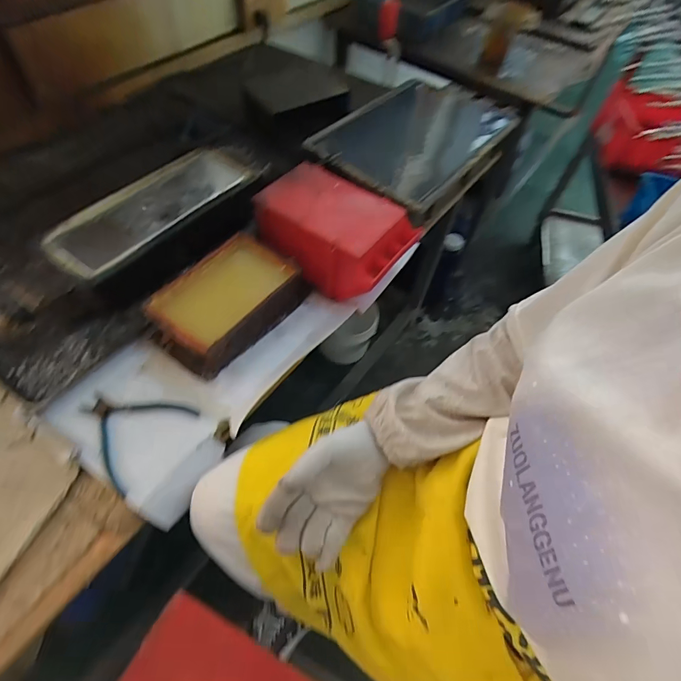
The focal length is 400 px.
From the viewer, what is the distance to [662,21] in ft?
3.299

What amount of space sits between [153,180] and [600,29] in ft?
6.410

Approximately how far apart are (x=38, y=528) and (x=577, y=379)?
0.586 meters

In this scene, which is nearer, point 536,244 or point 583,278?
point 583,278

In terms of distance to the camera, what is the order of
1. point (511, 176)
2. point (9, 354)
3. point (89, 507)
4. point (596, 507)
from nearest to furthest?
point (596, 507), point (89, 507), point (9, 354), point (511, 176)

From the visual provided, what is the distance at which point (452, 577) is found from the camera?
0.373 m

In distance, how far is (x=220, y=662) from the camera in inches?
17.63

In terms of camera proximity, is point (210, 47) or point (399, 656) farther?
point (210, 47)

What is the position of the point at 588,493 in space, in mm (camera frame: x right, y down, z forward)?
(143, 88, 231)

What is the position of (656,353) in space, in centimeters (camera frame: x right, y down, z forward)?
(17.7, 0.7, 22.4)

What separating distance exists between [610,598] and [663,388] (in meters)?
0.112

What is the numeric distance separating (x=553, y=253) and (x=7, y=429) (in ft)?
6.531

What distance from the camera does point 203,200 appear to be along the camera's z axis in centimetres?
65.8

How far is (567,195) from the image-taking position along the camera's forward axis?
176.4 centimetres

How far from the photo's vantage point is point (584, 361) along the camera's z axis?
0.856 feet

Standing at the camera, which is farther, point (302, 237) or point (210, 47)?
point (210, 47)

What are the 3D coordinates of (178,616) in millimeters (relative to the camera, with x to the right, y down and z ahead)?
(-189, 322, 467)

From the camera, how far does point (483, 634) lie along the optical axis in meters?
0.358

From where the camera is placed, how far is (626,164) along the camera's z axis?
4.636 ft

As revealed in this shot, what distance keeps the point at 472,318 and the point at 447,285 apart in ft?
0.576

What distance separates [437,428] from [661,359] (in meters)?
0.229

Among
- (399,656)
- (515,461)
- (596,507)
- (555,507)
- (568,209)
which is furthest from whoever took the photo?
(568,209)

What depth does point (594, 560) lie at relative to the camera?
0.710ft
